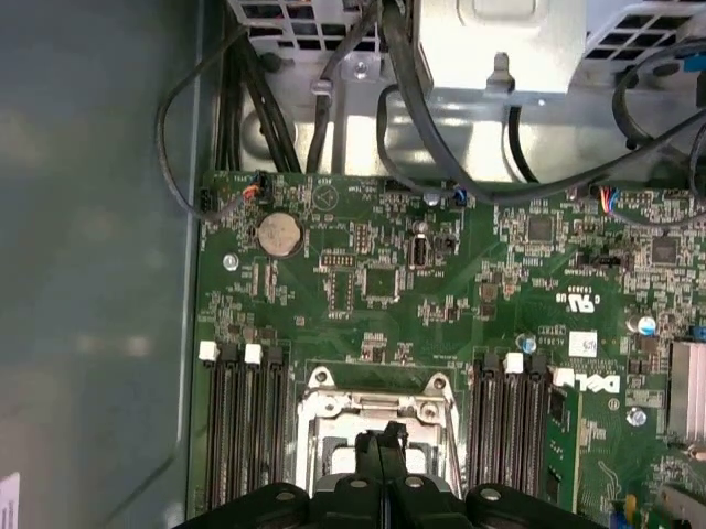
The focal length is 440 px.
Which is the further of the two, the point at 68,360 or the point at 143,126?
the point at 143,126

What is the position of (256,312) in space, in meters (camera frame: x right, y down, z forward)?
(-0.046, 0.020, 0.213)

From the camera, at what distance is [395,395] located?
20.5 centimetres

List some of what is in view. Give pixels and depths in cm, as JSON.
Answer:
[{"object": "motherboard", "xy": [376, 276], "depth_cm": 21.1}]

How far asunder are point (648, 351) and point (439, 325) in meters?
0.10

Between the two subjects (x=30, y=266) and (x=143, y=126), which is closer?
(x=30, y=266)

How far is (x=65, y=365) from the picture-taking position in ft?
0.41

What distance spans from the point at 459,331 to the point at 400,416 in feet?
0.16

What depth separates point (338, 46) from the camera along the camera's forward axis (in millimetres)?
212

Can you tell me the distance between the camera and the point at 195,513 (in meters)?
0.21

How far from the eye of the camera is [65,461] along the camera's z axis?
127 mm

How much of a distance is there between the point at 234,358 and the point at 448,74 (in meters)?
0.14

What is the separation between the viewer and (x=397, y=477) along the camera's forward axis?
0.12m

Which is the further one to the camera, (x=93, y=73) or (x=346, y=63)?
(x=346, y=63)

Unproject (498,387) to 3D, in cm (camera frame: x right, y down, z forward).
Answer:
(6.8, 5.5, 20.3)

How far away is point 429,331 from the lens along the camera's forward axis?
209 mm

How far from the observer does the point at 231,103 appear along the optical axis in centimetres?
22.9

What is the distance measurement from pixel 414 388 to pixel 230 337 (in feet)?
0.30
